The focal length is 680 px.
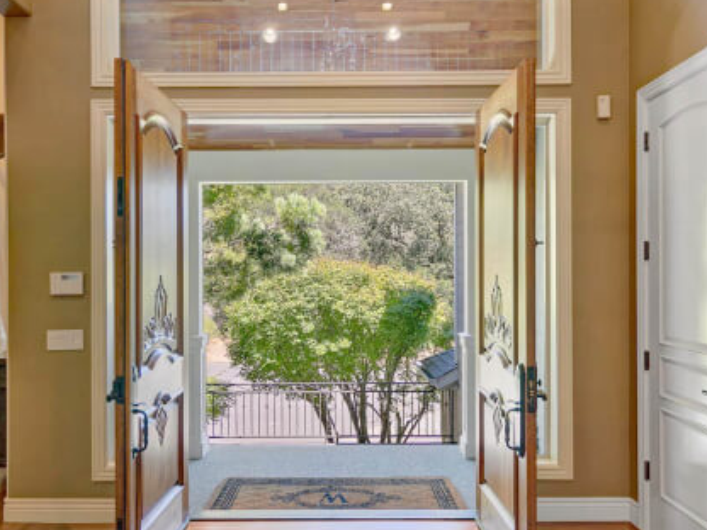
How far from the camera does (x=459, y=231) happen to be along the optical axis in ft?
19.9

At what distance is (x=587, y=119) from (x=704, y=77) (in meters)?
0.79

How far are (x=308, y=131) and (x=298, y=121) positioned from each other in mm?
1640

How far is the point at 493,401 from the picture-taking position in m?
3.46

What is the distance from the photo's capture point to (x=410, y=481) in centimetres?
467

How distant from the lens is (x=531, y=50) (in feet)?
12.8

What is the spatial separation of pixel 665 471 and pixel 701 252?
1140 millimetres

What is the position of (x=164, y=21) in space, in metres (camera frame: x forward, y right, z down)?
(3.89, -1.08, -1.39)

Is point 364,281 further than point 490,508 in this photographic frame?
Yes

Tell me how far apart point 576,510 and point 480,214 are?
1.73 meters

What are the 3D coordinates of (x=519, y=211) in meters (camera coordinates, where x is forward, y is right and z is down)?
(3.01, 0.73, -0.23)

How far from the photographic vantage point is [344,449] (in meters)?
5.68

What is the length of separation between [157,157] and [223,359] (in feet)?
23.4

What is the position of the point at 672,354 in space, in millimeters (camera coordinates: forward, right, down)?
(3339, 1557, 440)

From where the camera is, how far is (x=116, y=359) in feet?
8.96

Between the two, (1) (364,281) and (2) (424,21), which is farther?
(1) (364,281)

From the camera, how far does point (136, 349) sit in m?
2.91

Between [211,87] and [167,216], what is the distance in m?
0.84

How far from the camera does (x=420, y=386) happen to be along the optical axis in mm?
8366

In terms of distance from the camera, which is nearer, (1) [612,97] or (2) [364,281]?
(1) [612,97]

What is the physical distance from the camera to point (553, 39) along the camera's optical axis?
151 inches
